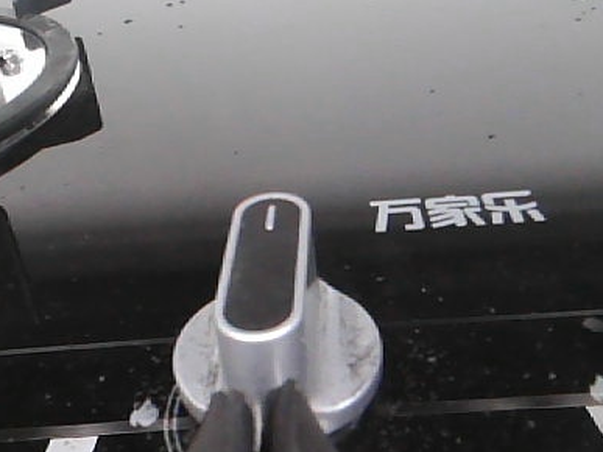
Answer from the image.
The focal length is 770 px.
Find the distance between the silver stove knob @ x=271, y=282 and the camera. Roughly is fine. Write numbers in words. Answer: fourteen centimetres
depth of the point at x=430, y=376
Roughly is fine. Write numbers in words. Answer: eighteen centimetres
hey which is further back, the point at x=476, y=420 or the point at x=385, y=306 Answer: the point at x=385, y=306
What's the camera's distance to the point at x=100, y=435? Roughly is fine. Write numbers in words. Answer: seventeen centimetres
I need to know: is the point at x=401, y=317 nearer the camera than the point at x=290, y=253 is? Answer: no
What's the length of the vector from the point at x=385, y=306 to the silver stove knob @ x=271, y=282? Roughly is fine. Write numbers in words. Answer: six centimetres
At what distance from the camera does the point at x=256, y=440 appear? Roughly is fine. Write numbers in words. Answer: ten centimetres
